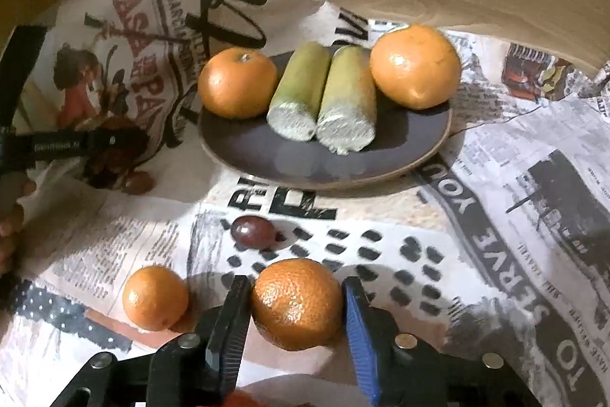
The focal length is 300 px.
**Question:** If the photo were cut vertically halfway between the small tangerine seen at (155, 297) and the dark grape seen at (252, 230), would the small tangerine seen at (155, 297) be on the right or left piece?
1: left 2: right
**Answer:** 1

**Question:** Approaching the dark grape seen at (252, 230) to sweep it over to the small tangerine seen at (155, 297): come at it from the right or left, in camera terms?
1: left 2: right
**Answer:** 2

